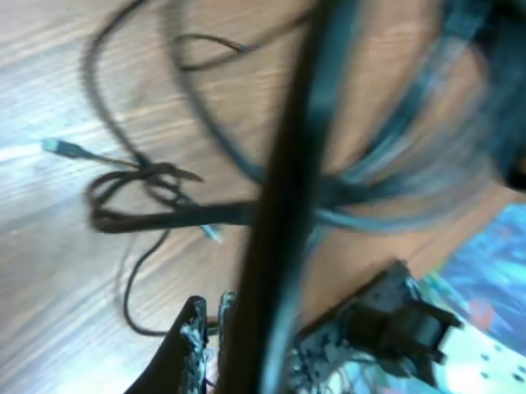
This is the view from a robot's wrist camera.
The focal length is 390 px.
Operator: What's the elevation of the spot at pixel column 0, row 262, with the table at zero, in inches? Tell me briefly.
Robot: It's 0.0 in up.
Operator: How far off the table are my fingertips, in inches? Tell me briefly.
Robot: I'd estimate 14.2 in.
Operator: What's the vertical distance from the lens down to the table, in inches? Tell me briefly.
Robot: It's 17.7 in up.
